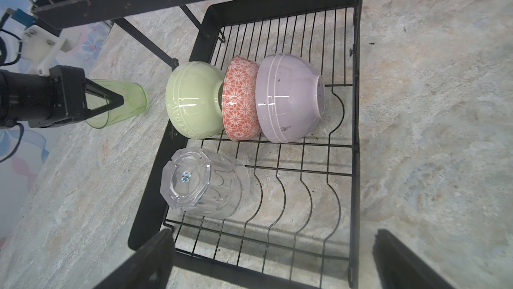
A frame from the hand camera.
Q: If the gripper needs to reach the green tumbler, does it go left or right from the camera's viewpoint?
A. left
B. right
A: A
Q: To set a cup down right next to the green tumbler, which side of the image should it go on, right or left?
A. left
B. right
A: A
